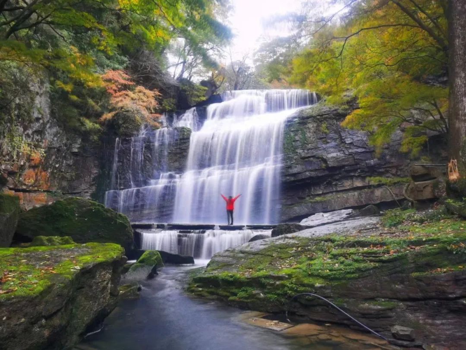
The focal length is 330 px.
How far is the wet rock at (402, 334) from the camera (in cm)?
406.6
